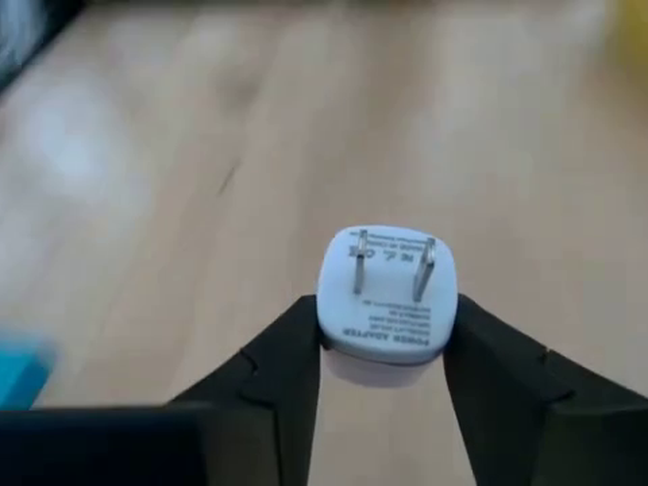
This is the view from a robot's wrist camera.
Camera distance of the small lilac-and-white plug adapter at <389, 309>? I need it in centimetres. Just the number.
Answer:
9.0
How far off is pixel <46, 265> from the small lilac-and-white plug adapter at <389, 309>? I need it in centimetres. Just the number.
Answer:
22.2
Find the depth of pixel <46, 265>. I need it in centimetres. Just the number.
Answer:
24.1
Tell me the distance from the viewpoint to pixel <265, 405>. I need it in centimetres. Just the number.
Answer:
5.8
